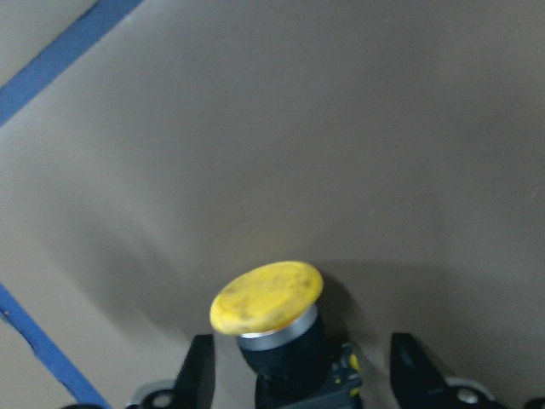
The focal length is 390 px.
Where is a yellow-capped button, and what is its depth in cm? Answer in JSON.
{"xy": [273, 294], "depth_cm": 13.0}
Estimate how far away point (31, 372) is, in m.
0.162
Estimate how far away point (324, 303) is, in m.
0.152
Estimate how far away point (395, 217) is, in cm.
14.5
